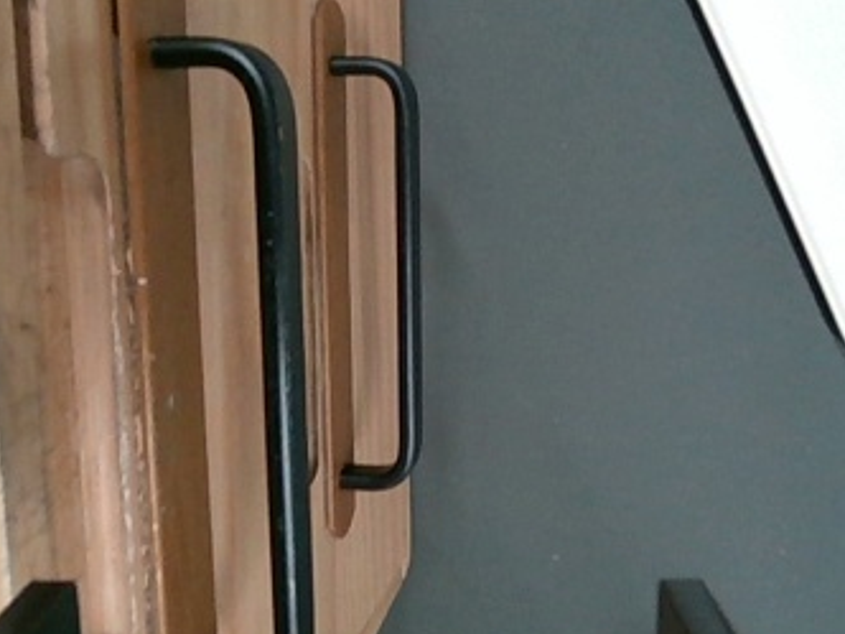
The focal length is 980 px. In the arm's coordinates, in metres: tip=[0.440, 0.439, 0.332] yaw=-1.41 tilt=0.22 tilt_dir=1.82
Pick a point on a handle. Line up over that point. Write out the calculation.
Handle: at (360, 477)
Going straight down, the gripper lands at: (555, 266)
Gap right in the picture ≈ -0.065 m
Gap up in the picture ≈ -0.065 m
Picture right, in the arm's axes = (cos(yaw), sin(yaw)) = (cos(-1.41), sin(-1.41)) = (0.160, -0.987)
Picture up, in the arm's axes = (-sin(yaw), cos(yaw)) = (0.987, 0.160)
Move = gap right * picture right + gap up * picture up = -0.065 * (0.160, -0.987) + (-0.065) * (0.987, 0.160) = (-0.075, 0.054) m
Target = tip + move = (0.440, 0.439) + (-0.075, 0.054) = (0.365, 0.493) m
Length of the move = sqrt((-0.075)^2 + 0.054^2) = 0.092 m
Lined up before moving (within 0.02 m)? 0.092 >= 0.02, so no
